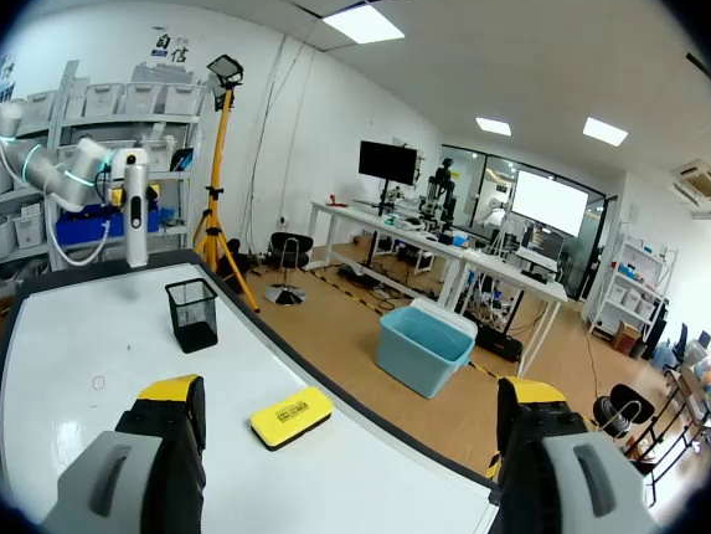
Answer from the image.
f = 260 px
Q1. Find the depth of the eraser at (289, 417). I need it in m. Reply in plain English.
A1. Seen from the camera, the eraser at (289, 417) lies at a depth of 0.28 m.

Q2. what's the real distance the eraser at (289, 417) to the spot at (259, 241)
I need it in m. Reply in plain English.
A2. As the crow flies, the eraser at (289, 417) to the spot at (259, 241) is 2.84 m.

Q3. Let me know the depth of the spot at (490, 355). I need it in m. Reply in plain English.
A3. Seen from the camera, the spot at (490, 355) lies at a depth of 1.86 m.

Q4. Could you check if the spot at (259, 241) is closer to the camera than 5.8 m?
A4. yes

